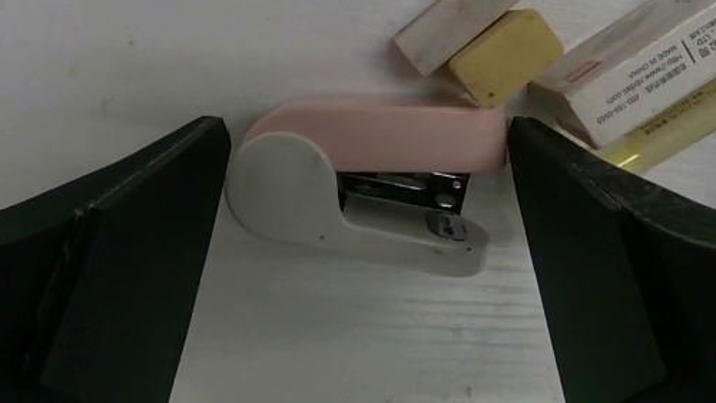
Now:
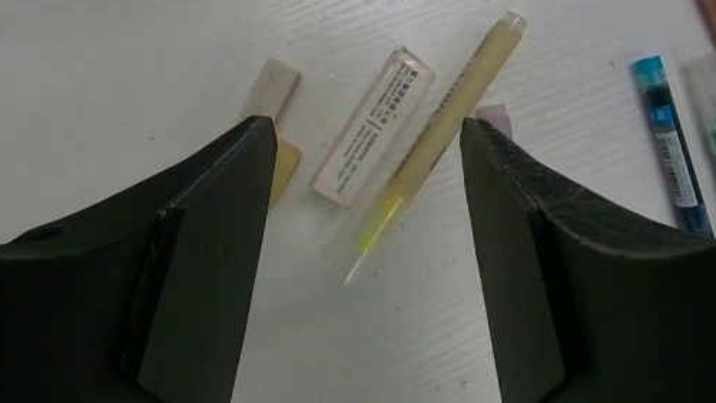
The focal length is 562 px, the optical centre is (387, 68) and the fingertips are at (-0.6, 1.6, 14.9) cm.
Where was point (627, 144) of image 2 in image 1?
out of view
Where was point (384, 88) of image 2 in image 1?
out of view
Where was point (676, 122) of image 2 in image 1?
out of view
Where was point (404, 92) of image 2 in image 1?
out of view
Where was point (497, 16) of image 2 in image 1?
out of view
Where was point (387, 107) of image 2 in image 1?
out of view
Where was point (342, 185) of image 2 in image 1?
[608, 114]
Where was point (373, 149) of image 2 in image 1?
[671, 85]
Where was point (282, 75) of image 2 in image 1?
out of view
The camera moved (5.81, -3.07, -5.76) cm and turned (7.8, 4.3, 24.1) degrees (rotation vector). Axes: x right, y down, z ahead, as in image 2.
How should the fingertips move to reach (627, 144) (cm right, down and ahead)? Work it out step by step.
Same point in image 1: out of view, so can't triangulate
Depth ~ 22.2 cm
Right of the camera = (x - centre x) * depth / focal length = (627 - 387) * 22.2 / 562 = 9.5 cm
Down from the camera = (y - centre y) * depth / focal length = (144 - 68) * 22.2 / 562 = 3.0 cm
Offset = (right, down, depth) - fingertips = (9.5, 3.0, 22.2) - (-0.6, 1.6, 14.9) = (10.1, 1.4, 7.3) cm
Would the fingertips close on that exact spot? no
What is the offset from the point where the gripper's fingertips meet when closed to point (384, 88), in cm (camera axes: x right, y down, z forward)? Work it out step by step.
Same point in image 1: out of view, so can't triangulate
Depth ~ 18.8 cm
Right of the camera = (x - centre x) * depth / focal length = (384 - 387) * 18.8 / 562 = -0.1 cm
Down from the camera = (y - centre y) * depth / focal length = (88 - 68) * 18.8 / 562 = 0.7 cm
Offset = (right, down, depth) - fingertips = (-0.1, 0.7, 18.8) - (-0.6, 1.6, 14.9) = (0.5, -0.9, 3.9) cm
Would the fingertips close on that exact spot? no
